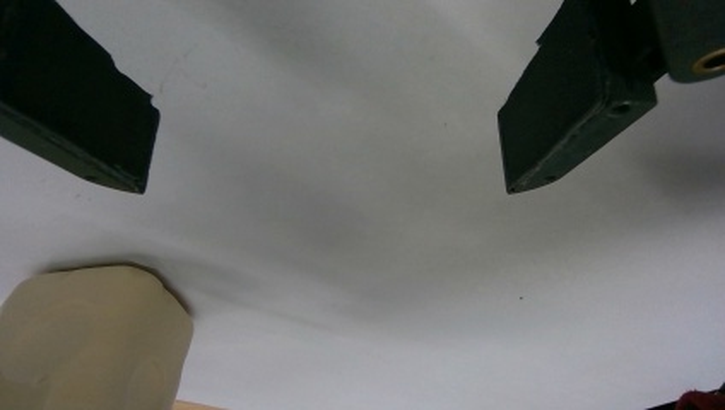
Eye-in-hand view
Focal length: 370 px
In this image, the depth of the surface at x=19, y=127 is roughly 6.4cm.
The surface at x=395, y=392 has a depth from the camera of 37.9cm.
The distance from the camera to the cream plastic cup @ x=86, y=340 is 17.5cm.
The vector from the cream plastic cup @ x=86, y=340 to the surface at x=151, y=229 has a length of 5.9cm.
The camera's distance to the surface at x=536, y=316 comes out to 28.7cm.
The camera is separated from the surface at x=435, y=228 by 21.0cm.
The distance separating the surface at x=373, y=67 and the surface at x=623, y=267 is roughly 22.1cm.
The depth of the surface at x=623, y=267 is 24.7cm.
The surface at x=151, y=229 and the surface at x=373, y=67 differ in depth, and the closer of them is the surface at x=373, y=67.
